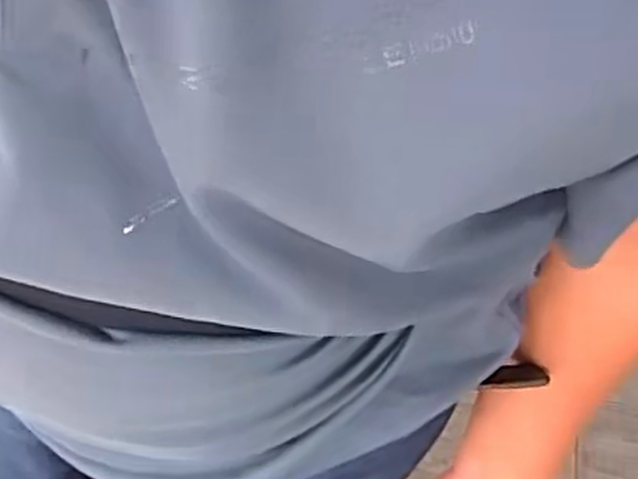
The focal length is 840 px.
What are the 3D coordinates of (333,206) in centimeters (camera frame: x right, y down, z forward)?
(0.3, -0.8, 20.8)

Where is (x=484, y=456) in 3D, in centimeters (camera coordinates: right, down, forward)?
(10.1, 13.3, 51.9)

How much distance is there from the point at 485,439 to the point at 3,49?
1.309ft

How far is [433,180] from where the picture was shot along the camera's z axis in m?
0.203

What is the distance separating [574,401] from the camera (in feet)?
1.475

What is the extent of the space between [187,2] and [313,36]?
28 millimetres

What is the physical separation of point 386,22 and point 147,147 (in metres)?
0.077

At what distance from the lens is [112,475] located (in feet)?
1.421

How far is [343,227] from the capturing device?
8.43 inches

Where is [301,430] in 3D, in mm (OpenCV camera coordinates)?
(-8, 82, 360)

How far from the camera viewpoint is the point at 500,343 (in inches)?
15.87

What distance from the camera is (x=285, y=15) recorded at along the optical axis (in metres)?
0.179

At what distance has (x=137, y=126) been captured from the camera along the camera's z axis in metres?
0.219

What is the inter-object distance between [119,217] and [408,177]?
0.082 metres

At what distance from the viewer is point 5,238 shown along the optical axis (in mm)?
225

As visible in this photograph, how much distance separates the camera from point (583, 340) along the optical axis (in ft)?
1.373

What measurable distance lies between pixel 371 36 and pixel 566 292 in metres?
0.264
